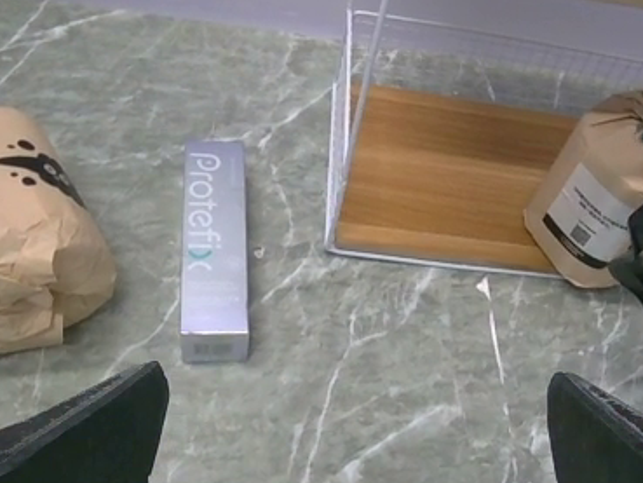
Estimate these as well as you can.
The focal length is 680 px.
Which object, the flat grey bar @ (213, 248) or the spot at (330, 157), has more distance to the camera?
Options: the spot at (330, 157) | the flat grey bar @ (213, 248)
the spot at (330, 157)
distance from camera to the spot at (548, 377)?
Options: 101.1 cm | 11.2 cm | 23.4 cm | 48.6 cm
48.6 cm
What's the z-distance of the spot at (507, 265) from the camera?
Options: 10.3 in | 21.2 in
21.2 in
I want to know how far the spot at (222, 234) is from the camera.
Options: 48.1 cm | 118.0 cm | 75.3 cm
48.1 cm
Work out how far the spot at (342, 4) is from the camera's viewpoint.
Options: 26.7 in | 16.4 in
26.7 in
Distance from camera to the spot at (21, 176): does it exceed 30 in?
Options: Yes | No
No
